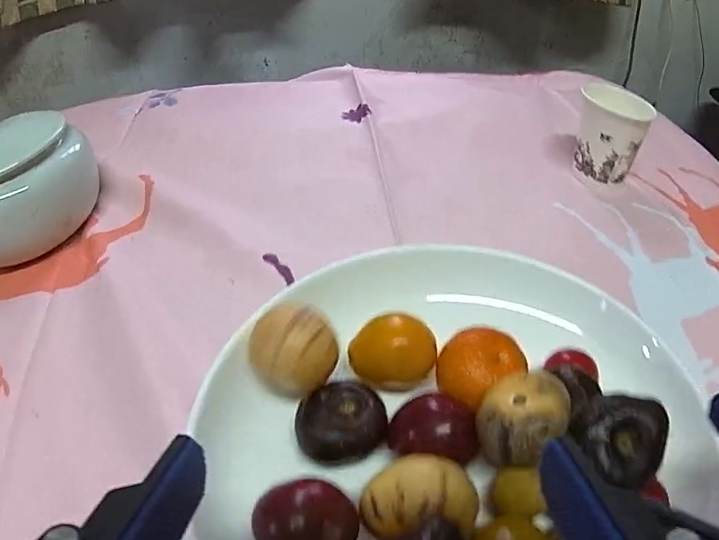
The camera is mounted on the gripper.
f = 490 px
required jaw opening for the tan striped fruit located at x=293, y=348:
4.3 cm.
sensor-to-white lidded jar distance:
27.3 cm.
the yellow-brown fruit located at x=522, y=416 camera distance:
18.7 cm.
the white plate camera depth:
28.1 cm.
nearer of the tan striped fruit located at x=293, y=348 and the paper cup:
The tan striped fruit.
